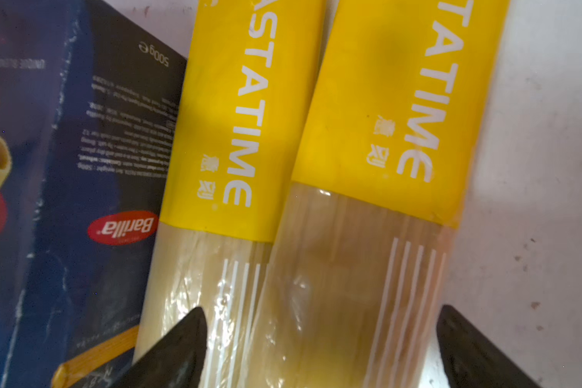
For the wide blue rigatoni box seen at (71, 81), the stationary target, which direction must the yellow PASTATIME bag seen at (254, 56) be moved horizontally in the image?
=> left
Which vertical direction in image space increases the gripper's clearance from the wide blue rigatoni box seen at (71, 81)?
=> down
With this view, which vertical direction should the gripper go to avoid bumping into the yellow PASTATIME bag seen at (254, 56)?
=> down
